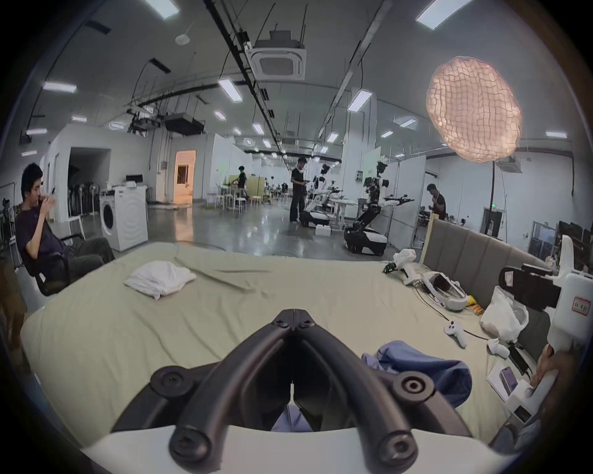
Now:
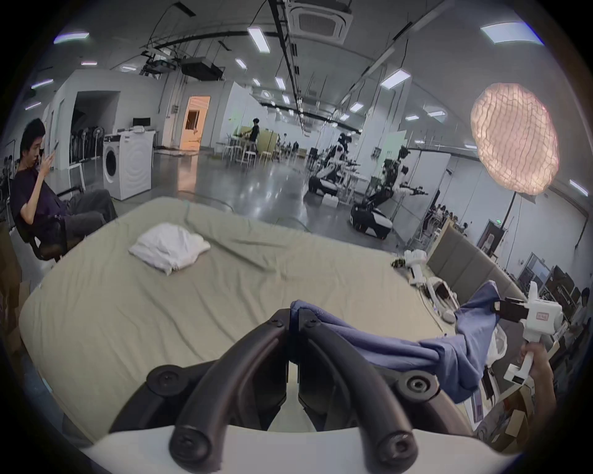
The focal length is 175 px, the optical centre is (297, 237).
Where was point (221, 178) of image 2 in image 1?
[217, 226]
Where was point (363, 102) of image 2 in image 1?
[338, 131]
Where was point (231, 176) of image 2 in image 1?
[225, 223]
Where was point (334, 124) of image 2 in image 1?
[317, 158]
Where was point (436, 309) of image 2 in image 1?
[438, 301]
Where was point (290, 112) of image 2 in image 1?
[273, 155]
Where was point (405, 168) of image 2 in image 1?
[385, 182]
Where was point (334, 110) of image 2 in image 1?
[314, 145]
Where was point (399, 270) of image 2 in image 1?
[392, 275]
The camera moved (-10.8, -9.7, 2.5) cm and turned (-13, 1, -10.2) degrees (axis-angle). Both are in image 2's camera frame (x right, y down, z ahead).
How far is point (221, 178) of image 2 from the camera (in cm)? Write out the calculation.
In image 1: (217, 226)
Lens distortion: too large to triangulate
Depth by eye ~ 326.2 cm
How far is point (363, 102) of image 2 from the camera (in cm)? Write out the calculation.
In image 1: (338, 131)
Lens distortion: too large to triangulate
Depth by eye ~ 502.2 cm
